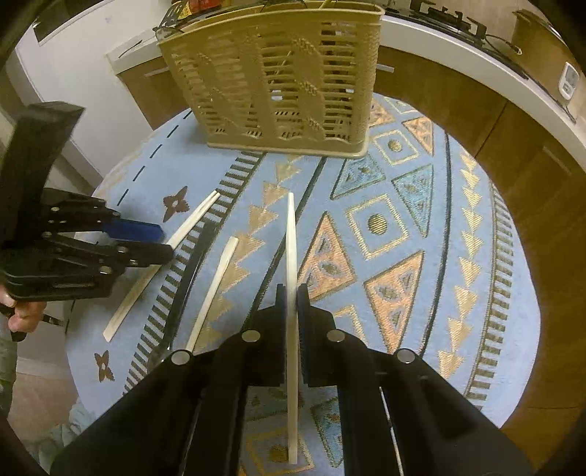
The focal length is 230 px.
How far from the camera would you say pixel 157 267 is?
7.32 inches

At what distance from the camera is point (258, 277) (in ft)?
0.564

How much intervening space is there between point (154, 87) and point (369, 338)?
0.748m

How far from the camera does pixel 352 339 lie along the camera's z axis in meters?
0.076

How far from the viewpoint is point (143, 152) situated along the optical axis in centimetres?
26.7

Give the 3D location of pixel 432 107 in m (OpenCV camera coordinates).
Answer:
(0.263, -0.244, 0.309)

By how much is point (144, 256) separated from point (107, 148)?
26.70 inches

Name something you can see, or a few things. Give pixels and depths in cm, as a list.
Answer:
- tan slotted basket (278, 80): 14.4 cm
- round blue mat (439, 219): 17.1 cm

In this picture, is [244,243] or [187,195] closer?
[244,243]

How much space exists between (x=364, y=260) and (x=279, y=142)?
0.138 m

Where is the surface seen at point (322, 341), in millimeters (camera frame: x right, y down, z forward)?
(11, 39, 79)

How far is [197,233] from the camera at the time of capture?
0.638ft

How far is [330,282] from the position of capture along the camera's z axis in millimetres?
164

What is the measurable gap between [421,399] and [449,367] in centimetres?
13.0

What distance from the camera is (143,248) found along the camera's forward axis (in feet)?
0.456

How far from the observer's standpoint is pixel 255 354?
7.6 cm

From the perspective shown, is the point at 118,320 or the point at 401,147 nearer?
the point at 118,320

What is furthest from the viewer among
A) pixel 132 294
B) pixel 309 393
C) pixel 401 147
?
pixel 401 147
